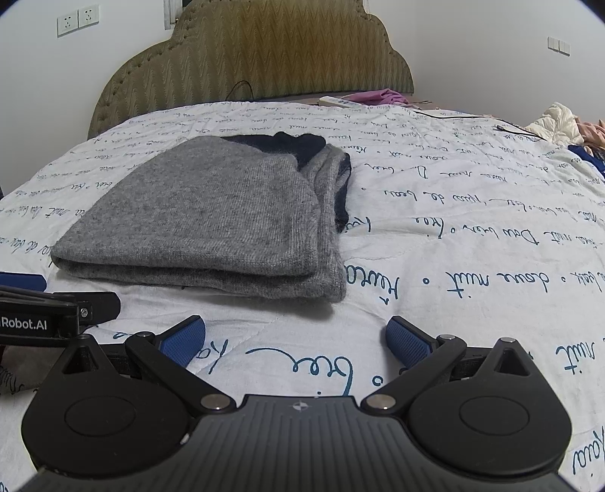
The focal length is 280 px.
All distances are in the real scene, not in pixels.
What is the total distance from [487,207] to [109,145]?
673mm

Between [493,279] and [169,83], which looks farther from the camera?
[169,83]

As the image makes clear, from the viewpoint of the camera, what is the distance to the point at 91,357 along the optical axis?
0.07 metres

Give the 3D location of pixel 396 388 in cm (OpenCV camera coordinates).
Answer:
(2.4, 3.3, 6.1)

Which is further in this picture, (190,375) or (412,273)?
(412,273)

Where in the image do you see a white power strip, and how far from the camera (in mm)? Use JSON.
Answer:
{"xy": [338, 101], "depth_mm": 900}

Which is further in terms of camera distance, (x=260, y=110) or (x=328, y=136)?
(x=260, y=110)

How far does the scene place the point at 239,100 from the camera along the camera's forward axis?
3.427ft

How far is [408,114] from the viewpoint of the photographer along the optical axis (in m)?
0.62

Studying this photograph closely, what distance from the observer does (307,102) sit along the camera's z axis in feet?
3.41

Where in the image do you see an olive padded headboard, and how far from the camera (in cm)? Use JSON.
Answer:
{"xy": [257, 61], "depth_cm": 99.3}

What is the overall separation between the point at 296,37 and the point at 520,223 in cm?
130.3

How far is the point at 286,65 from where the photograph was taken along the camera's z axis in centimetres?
108.6

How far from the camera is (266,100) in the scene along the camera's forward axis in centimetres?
112.8

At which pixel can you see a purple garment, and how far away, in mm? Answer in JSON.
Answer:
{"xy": [382, 97], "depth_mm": 890}

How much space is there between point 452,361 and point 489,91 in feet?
6.85

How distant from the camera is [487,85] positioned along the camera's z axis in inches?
51.79

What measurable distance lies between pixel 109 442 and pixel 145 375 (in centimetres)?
3.5

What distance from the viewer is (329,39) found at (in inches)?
44.95

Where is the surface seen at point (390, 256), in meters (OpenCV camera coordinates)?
(0.059, 0.001, 0.177)
